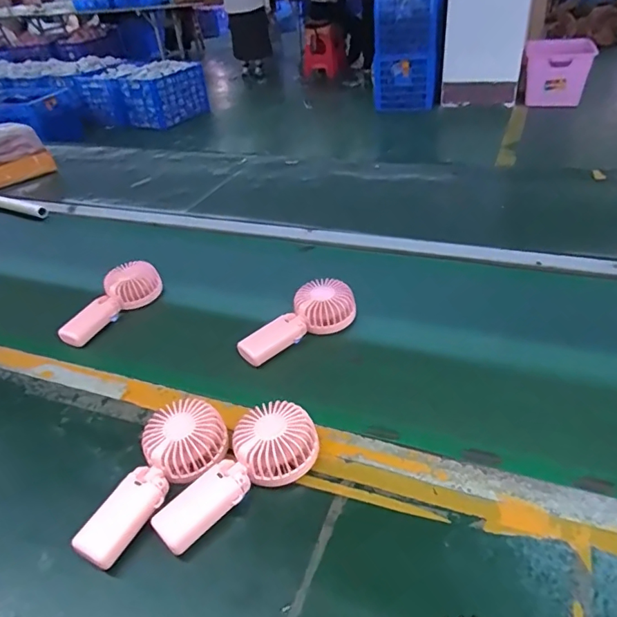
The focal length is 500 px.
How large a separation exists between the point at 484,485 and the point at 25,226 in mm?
1053

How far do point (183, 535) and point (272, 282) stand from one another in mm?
455

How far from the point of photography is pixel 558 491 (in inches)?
18.80

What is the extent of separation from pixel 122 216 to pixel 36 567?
790 millimetres

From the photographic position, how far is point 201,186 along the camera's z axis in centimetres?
119.9

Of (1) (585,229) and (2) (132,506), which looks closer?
(2) (132,506)

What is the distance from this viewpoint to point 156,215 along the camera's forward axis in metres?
1.069

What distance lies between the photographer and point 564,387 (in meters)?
0.564

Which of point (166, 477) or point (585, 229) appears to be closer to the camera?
point (166, 477)

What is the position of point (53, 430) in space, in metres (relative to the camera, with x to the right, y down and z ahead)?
(-0.306, 0.147, 0.589)

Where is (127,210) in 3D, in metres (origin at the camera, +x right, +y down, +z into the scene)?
(-0.404, -0.218, 1.110)

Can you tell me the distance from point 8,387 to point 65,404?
97 mm

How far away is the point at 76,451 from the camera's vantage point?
56.5 centimetres

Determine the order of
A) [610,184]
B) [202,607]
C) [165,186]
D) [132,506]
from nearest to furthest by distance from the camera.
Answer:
[202,607] → [132,506] → [610,184] → [165,186]

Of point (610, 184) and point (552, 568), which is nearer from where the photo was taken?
point (552, 568)

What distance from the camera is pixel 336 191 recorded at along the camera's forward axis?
3.690ft

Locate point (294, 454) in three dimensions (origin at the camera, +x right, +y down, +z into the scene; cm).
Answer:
(-1.4, 15.0, 50.5)

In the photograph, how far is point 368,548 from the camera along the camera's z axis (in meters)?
0.447

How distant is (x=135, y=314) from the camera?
0.797 m

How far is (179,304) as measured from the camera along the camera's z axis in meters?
0.808

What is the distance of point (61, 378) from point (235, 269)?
0.330 metres

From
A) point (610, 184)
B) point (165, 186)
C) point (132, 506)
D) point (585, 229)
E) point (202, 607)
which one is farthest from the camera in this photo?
point (165, 186)

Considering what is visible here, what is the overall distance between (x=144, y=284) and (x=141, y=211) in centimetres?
37.3
